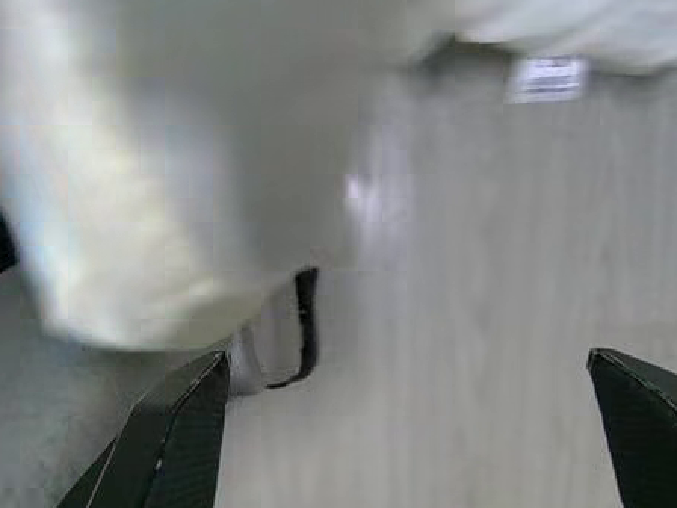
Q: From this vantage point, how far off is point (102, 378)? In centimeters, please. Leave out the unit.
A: 14.3
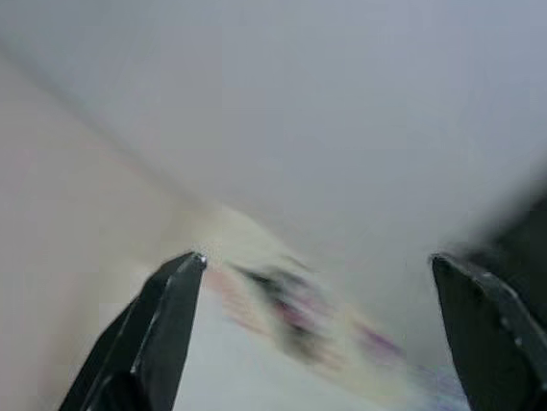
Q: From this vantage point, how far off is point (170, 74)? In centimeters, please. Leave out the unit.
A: 85.6
